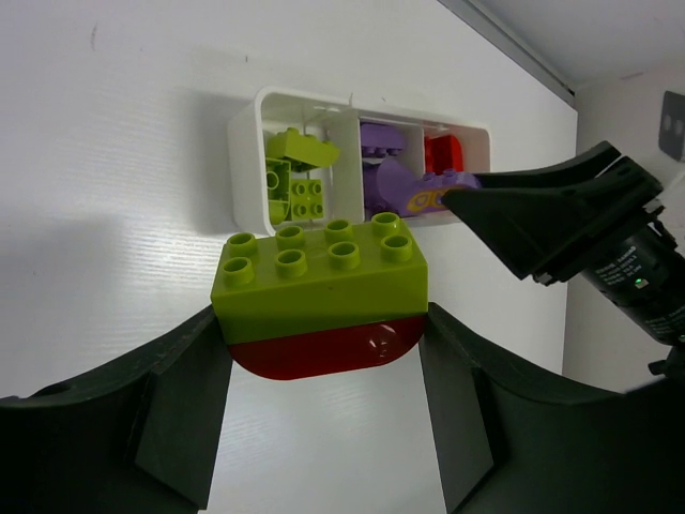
What is the depth value of the surface at 574,104, in inches? Answer in JSON.
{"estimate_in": 31.4}

Of the surface at 17,271 and the surface at 276,199, which is a longer way from the camera? Answer in JSON.
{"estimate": "surface at 276,199"}

how far past the surface at 334,271 is the surface at 241,16, depth-wise
[inches] Answer in JSON.
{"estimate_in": 7.3}

